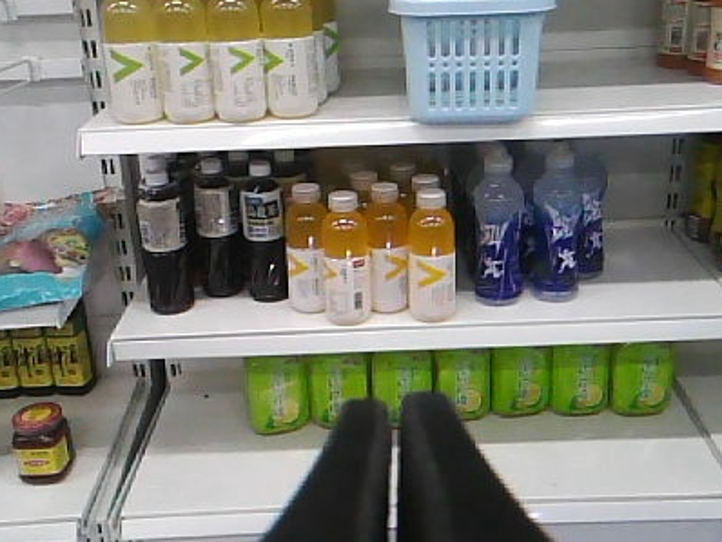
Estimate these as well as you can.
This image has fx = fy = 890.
The camera is separated from the basket located at column 470, row 35 by 1.03 metres.
Measured point to point, the basket located at column 470, row 35 and the spot at column 78, row 394 are 0.98 metres apart.
Measured point to point, the spot at column 294, row 290 and the spot at column 276, row 49 are 0.36 metres apart.
